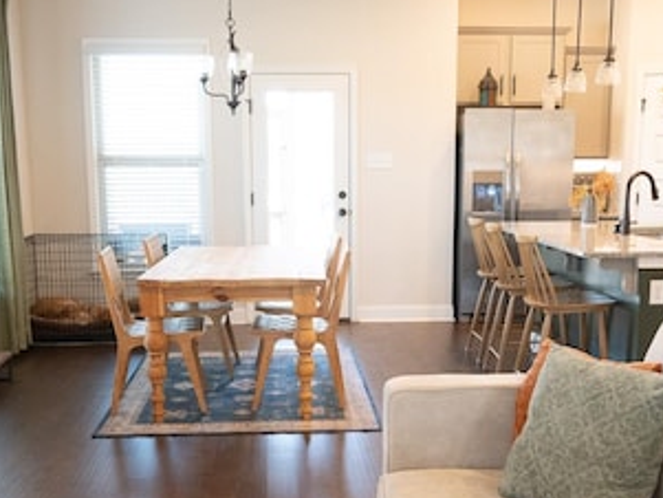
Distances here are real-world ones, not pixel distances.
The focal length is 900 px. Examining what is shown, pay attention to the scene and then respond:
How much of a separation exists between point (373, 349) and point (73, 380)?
6.78 ft

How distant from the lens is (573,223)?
6.37 m

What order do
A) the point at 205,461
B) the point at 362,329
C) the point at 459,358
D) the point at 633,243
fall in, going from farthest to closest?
the point at 362,329
the point at 459,358
the point at 633,243
the point at 205,461

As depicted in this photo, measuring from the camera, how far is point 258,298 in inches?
178

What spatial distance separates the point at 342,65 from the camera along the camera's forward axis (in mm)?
7248

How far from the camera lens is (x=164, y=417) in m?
4.62

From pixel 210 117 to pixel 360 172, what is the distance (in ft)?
4.14

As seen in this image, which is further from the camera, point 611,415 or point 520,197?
point 520,197

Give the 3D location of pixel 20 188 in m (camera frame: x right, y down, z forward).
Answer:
(-2.30, -0.44, 6.77)

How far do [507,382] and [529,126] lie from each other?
4.99 metres

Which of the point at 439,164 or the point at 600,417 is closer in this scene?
the point at 600,417

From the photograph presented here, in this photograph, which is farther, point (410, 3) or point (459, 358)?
point (410, 3)

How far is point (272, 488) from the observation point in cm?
368

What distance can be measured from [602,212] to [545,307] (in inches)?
132

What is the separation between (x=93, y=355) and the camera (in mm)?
6230

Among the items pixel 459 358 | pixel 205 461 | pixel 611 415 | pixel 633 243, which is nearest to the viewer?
pixel 611 415

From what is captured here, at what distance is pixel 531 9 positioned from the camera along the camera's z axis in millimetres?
7923

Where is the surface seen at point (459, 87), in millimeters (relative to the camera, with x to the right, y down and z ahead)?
(1086, -1359, 7782)

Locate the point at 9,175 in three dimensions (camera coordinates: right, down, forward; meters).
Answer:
(-2.17, -0.49, 6.17)

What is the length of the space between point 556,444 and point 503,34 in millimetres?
6054

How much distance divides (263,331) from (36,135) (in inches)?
129

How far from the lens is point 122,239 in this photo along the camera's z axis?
7.12m

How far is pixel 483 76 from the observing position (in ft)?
25.4
